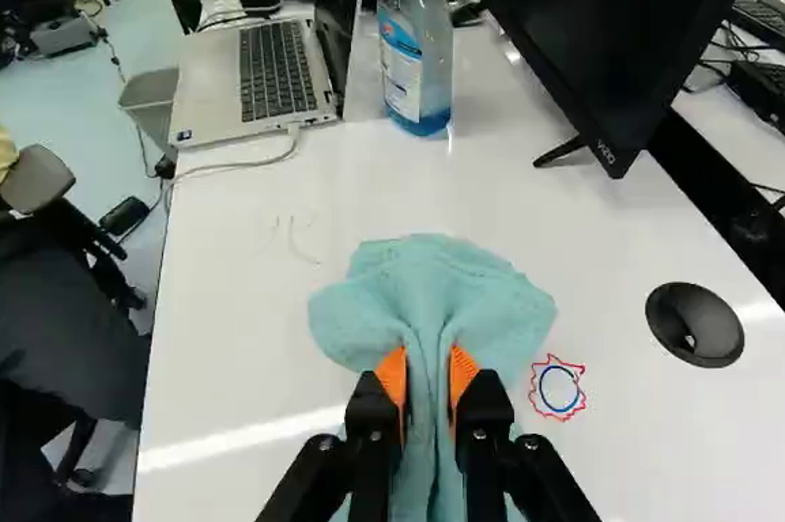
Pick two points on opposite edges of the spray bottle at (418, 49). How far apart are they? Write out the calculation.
Real size ≈ 8.6 cm
Endpoints: (380, 52), (452, 47)
Size in the image = sqrt((452 - 380)^2 + (52 - 47)^2) = 72 px
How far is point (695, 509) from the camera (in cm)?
23.8
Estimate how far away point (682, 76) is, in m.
0.254
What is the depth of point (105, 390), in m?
0.521
